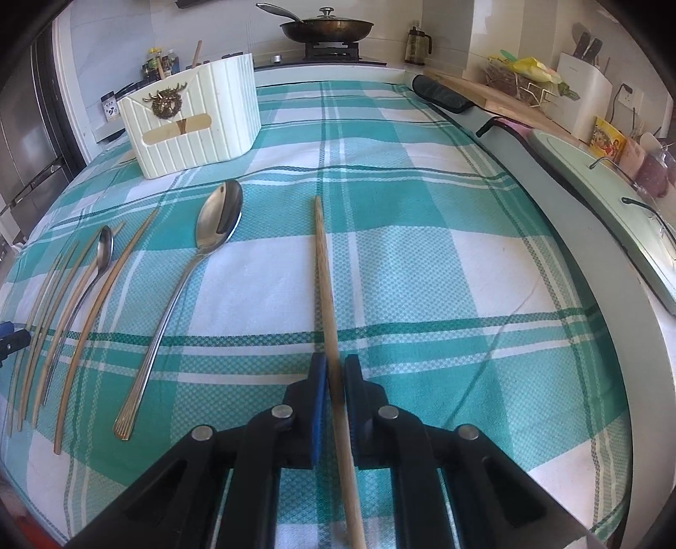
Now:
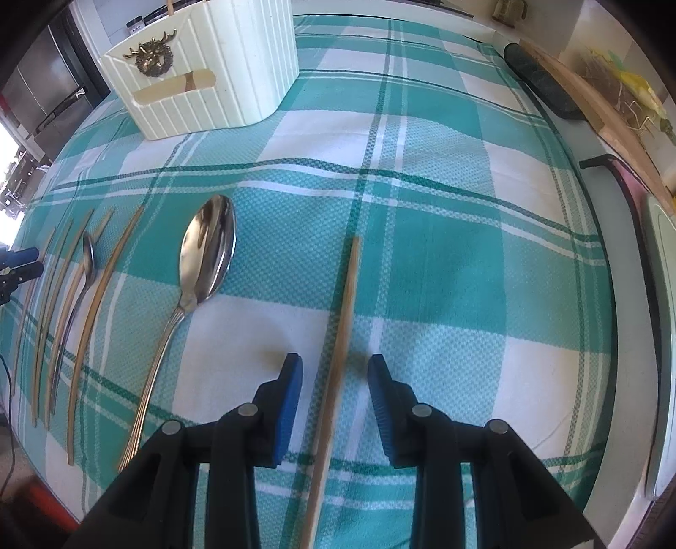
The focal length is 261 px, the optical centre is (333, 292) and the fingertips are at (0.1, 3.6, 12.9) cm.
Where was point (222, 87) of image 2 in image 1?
[216, 127]
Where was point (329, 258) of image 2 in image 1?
[308, 210]
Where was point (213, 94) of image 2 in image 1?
[208, 134]
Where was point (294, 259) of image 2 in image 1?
[284, 214]
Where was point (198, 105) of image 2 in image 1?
[195, 143]
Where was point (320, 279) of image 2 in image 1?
[304, 220]
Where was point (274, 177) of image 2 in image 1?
[261, 177]
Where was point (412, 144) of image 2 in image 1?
[349, 151]
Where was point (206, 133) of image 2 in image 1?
[199, 168]
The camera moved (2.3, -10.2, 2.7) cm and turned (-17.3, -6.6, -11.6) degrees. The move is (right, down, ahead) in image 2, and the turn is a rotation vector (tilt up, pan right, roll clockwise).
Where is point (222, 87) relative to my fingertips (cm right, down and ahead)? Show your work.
Same point in image 1: (216, 127)
Lens distortion: too large to triangulate
Depth ≈ 13.7 cm
Right of the camera ≈ -8.4 cm
Down from the camera ≈ -15.5 cm
From the fingertips = (right, down, depth) − fingertips = (-8.4, -15.5, 13.7) − (0.1, 3.6, 12.9) = (-8.5, -19.1, 0.8) cm
Between the fingers? no
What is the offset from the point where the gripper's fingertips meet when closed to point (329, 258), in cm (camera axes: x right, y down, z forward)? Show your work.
Same point in image 1: (308, 210)
Lens distortion: small
Corrected for the turn = (308, 210) rotated by (17.3, 6.6, 11.6) degrees = (365, 111)
Shift in y = 111 − 258 = -147 px
Pixels from centre = 111 − 292 = -181 px
Depth = (focal length × move down − pixels from centre × move ahead) ÷ shift = (261 × (-10.2) − (-181) × 2.7) ÷ (-147) = (-2662.2 − (-488.7)) ÷ (-147) = -2173.5 ÷ (-147) = 14.8 cm
Right of the camera = (x − centre x) × depth ÷ focal length = (329 − 333) × 14.8 ÷ 261 = -0.2 cm
Down from the camera = (y − centre y) × depth ÷ focal length = (258 − 292) × 14.8 ÷ 261 = -1.9 cm
From the fingertips = (right, down, depth) − fingertips = (-0.2, -1.9, 14.8) − (0.1, 3.6, 12.9) = (-0.3, -5.5, 1.9) cm
Between the fingers? no
